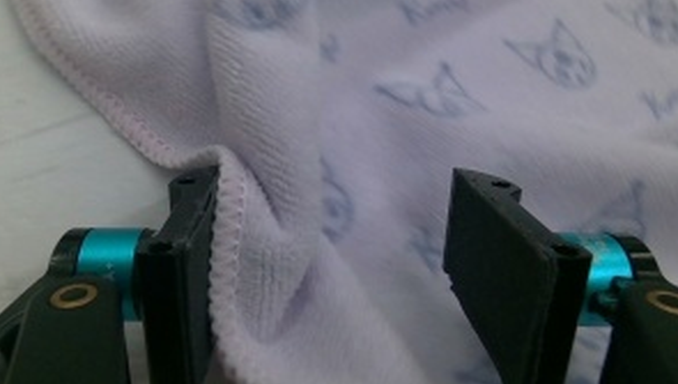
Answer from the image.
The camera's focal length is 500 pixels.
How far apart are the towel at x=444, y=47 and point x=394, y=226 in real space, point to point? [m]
Roughly 0.073 meters in a straight line.
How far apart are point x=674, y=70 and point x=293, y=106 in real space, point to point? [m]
Roughly 0.153 meters in a straight line.
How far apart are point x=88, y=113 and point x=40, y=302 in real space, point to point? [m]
Roughly 0.056 meters in a straight line.
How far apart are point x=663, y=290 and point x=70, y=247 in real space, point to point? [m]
Roughly 0.085 meters in a straight line.
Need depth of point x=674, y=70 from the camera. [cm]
Maybe 18.4 centimeters.
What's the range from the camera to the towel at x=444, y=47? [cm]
Looks like 15.6 centimeters.
